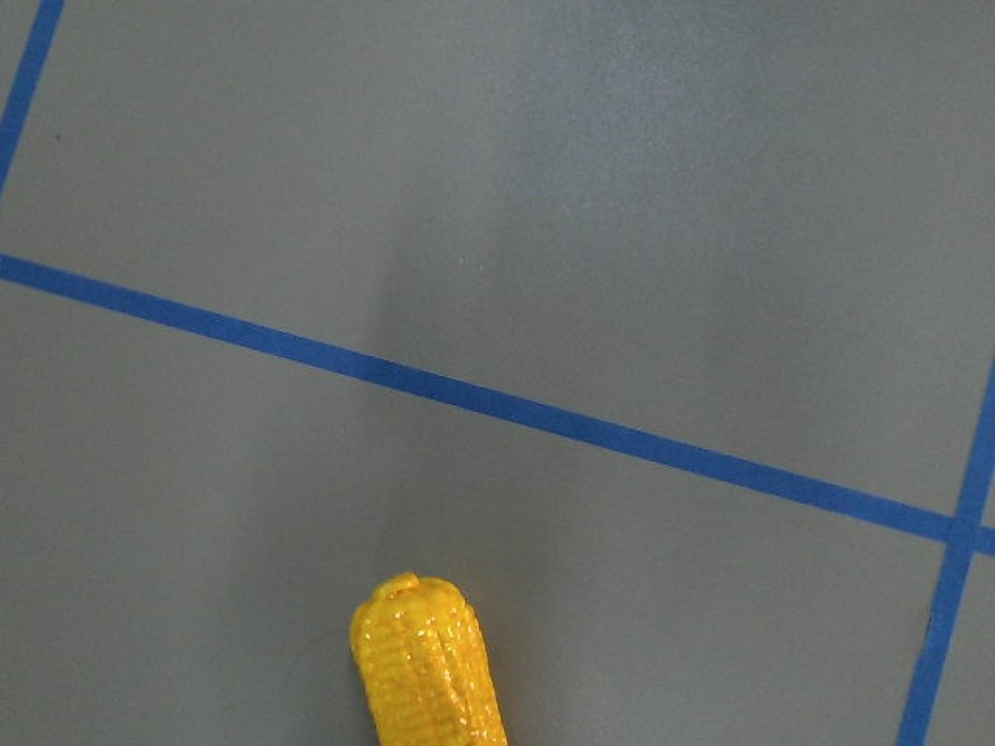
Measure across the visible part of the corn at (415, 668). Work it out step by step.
Real size ~ 4.4 cm
Edge pixels: (363, 680), (486, 652)
Size in the image = sqrt((486 - 363)**2 + (680 - 652)**2) = 126 px
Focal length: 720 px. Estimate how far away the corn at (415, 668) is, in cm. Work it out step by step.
Depth = focal length * real size / size in the image = 720 * 4.4 / 126 = 25.1 cm
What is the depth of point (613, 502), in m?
0.273
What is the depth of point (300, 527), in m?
0.277
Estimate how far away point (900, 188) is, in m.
0.275
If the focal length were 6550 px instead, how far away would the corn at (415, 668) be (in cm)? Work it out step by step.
Depth = focal length * real size / size in the image = 6550 * 4.4 / 126 = 228.7 cm
